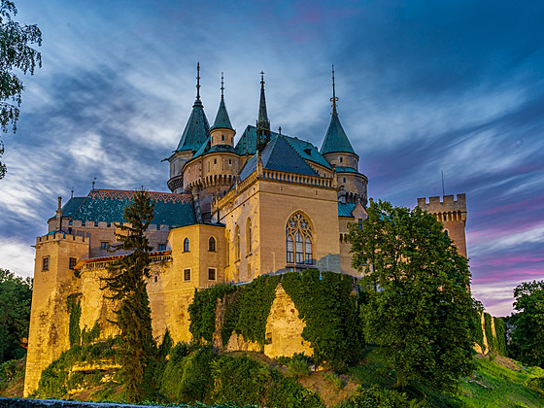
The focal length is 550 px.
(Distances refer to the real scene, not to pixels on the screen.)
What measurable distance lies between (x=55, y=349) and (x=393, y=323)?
109ft

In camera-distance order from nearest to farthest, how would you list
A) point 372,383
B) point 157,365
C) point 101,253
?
1. point 372,383
2. point 157,365
3. point 101,253

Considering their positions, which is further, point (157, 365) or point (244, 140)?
point (244, 140)

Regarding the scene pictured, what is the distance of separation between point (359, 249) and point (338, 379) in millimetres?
7827

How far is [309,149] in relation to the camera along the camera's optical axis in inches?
2511

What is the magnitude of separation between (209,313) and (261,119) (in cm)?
2183

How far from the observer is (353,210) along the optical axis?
58.5 m

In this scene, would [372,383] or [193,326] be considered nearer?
[372,383]

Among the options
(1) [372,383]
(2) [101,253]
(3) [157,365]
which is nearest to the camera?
(1) [372,383]

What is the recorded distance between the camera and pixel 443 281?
3037 cm

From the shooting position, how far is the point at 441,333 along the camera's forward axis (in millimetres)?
30248

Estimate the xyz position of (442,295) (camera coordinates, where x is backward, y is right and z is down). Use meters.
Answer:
(-30.76, 9.50, 5.12)

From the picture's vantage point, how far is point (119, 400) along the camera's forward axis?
37.9 meters

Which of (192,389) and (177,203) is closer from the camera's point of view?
(192,389)

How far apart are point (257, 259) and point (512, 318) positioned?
18574 mm

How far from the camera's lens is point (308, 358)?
116 ft

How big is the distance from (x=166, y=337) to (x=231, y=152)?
859 inches

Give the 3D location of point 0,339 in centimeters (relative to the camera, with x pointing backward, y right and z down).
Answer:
(-6473, -3166, 1581)

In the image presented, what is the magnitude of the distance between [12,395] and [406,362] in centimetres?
3818

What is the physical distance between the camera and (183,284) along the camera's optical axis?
152 ft

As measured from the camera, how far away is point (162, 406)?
15.2 m

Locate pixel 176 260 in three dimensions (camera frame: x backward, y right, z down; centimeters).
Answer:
(-4725, -816, 485)

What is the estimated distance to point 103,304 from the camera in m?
48.9
